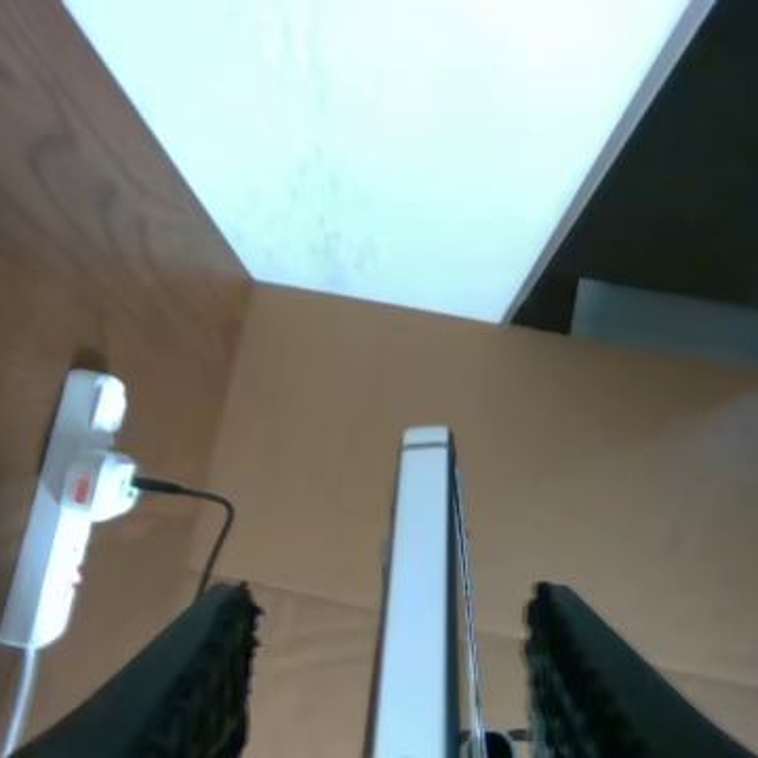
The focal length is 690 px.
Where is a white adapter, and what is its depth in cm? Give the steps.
Pixel: (85, 485)
Endpoints: (47, 643), (115, 378)
Span in pixels = sqrt((115 - 47)^2 + (643 - 378)^2) = 274 px
True span: about 20.6 cm
Distance from the camera = focal length * true span / span in pixels = 690 * 20.6 / 274 = 51.9 cm
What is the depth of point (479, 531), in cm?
90.6
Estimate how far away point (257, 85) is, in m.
0.47
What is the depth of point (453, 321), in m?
0.96
